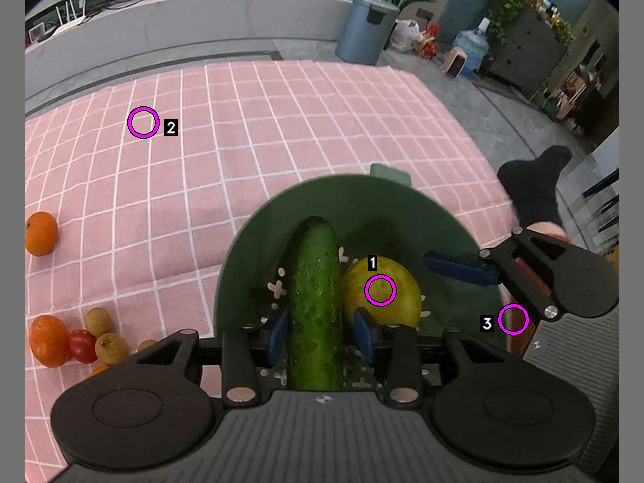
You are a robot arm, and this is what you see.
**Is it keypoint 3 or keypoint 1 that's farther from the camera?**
Keypoint 3

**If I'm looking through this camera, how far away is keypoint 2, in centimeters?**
26.0 centimetres

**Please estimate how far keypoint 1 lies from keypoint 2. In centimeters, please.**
32.7 centimetres

